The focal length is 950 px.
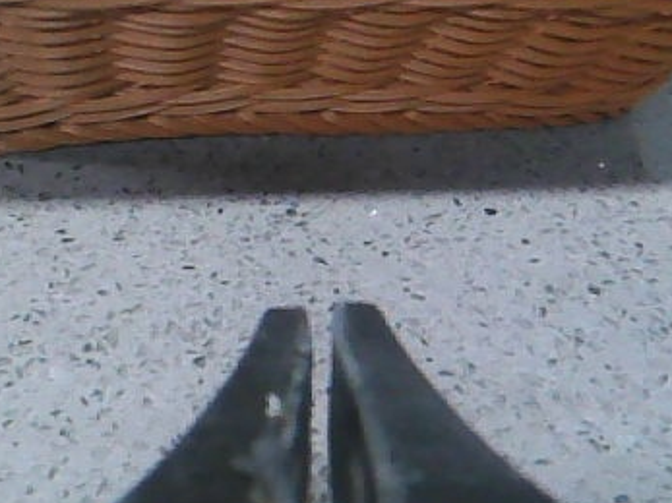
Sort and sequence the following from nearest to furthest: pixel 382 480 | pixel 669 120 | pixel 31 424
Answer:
pixel 382 480
pixel 31 424
pixel 669 120

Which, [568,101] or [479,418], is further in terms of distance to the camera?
[568,101]

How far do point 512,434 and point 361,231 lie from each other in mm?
56

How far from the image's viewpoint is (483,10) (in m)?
0.180

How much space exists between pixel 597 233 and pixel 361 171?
5.4cm

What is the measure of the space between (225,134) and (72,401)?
0.264 feet

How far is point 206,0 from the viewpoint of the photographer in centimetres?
17.1

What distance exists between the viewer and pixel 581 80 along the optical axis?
0.215 meters

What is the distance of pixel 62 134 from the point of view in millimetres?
209

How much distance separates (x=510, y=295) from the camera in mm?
193

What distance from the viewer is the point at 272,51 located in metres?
0.191

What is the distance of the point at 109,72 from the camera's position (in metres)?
0.194

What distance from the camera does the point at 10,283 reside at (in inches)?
7.28

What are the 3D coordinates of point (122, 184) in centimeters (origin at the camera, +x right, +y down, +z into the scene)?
(-4.7, -1.5, 20.9)

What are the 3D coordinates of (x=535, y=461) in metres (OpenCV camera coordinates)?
(0.033, 0.035, 0.165)

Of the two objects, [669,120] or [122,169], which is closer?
[122,169]

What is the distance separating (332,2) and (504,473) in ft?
0.377

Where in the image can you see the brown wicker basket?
(279, 43)
